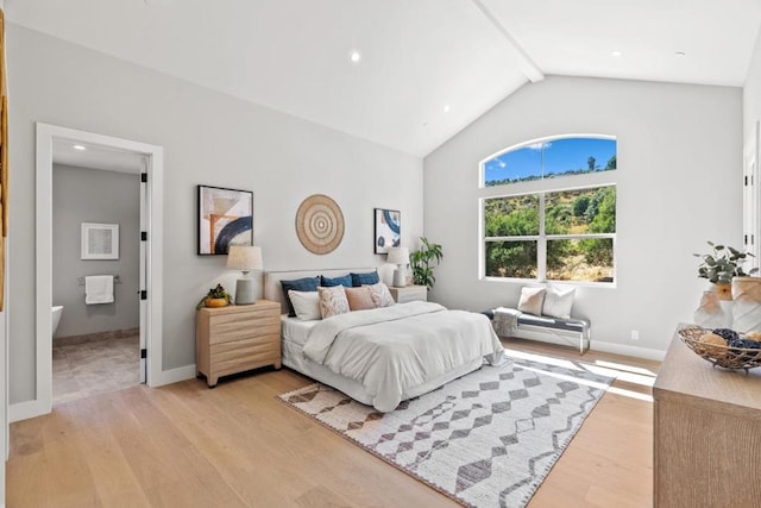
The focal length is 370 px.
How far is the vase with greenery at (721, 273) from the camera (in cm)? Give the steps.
Edges: (694, 253), (733, 297)
True span ≈ 28.3 cm
Apparent span = sqrt((733 - 694)^2 + (297 - 253)^2) = 59 px
Distance from the camera = focal length * true span / apparent span = 370 * 28.3 / 59 = 177.5 cm
